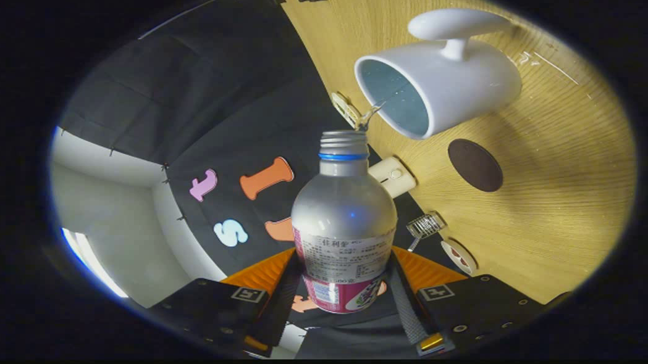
(1) Estimate the distance from the camera to the surface at (431, 59).
A) 1.2 inches
B) 0.6 inches
C) 2.2 inches
Solution: C
(2) If you measured straight from the bottle @ (345, 219) to the white cup @ (449, 87) with a ruler, what would you get?
A) 4.8 inches
B) 3.3 inches
Solution: B
(3) Which object lies further away from the lens, the white cup @ (449, 87) or the bottle @ (345, 219)?
A) the white cup
B) the bottle
Solution: B
(4) Could you figure out which of the dark round coaster @ (475, 165) and the surface at (496, 160) is farther away?
A) the dark round coaster @ (475, 165)
B) the surface at (496, 160)
Solution: A
(5) camera to the surface at (353, 89) distance pls
A) 67.1 inches
B) 41.5 inches
C) 15.9 inches
D) 25.7 inches
Solution: C
(6) In this picture, how far from the camera is the surface at (321, 326)?
A) 34.8 inches
B) 52.2 inches
Solution: A
